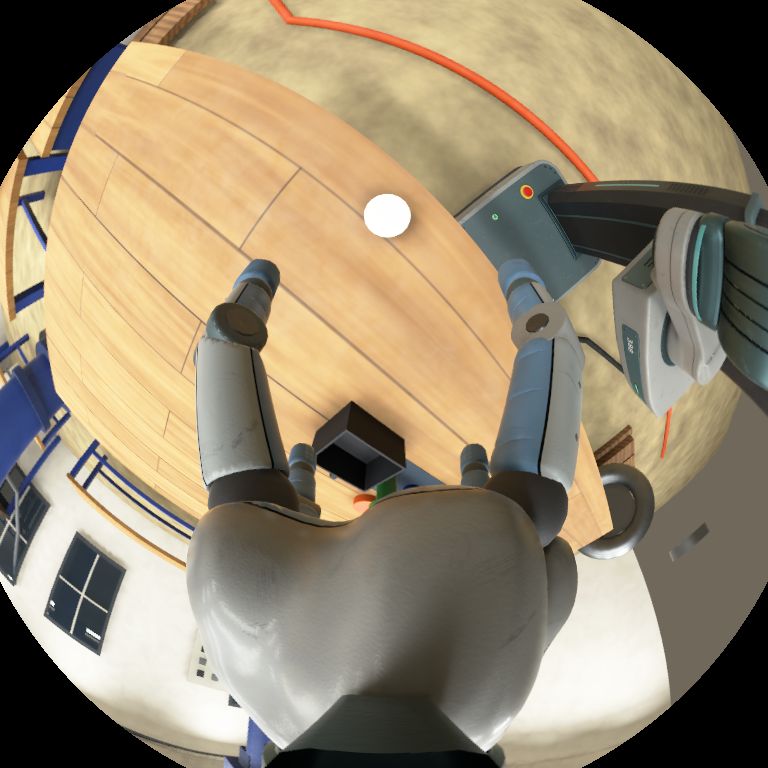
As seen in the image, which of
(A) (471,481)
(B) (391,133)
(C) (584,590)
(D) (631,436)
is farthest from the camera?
(C) (584,590)

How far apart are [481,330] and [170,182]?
46.1cm

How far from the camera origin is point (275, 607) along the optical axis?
27mm

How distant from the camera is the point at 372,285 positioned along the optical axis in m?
0.277

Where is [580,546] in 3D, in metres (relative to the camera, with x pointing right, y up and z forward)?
(1.010, -0.835, 0.880)

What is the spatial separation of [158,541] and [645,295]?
21.460ft

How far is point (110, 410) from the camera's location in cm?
41.0

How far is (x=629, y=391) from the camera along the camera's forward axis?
1283mm

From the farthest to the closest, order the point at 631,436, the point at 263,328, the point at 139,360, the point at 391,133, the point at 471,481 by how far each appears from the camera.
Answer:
the point at 631,436 → the point at 391,133 → the point at 139,360 → the point at 471,481 → the point at 263,328

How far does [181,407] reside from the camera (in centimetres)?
38.6

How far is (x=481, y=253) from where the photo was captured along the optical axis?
0.823 ft

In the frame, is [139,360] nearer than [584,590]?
Yes

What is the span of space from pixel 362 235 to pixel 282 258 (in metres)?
0.095

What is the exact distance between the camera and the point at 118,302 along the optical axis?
0.265 meters

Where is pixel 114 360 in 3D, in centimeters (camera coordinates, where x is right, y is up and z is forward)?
(-55.6, 4.9, 32.8)

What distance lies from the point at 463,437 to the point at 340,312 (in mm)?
271

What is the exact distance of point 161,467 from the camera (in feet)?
1.698

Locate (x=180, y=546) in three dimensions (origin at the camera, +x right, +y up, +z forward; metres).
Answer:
(-4.187, -3.343, 3.438)

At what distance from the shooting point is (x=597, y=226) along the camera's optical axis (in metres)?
0.437

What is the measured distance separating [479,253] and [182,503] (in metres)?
1.035

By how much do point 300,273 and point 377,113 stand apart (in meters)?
0.966

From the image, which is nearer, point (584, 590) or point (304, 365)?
point (304, 365)

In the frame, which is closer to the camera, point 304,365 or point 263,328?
point 263,328
